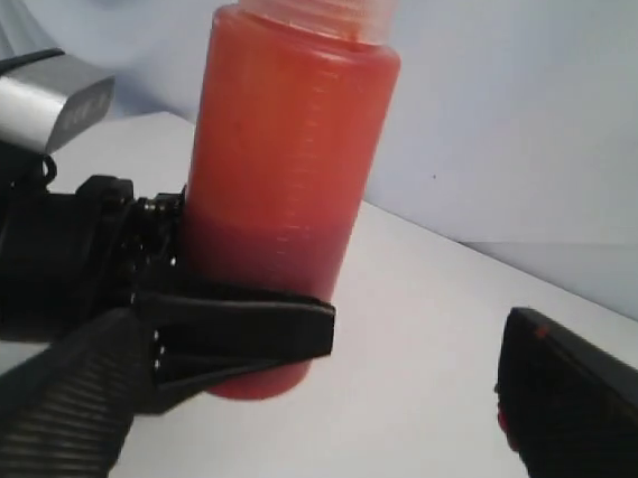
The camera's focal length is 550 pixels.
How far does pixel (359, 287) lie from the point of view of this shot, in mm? 513 mm from the camera.
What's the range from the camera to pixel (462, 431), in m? 0.37 m, roughly.
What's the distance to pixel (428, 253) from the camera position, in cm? About 57 cm.
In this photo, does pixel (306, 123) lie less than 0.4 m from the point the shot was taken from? yes
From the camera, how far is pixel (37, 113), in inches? 7 in.
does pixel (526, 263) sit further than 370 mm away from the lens yes
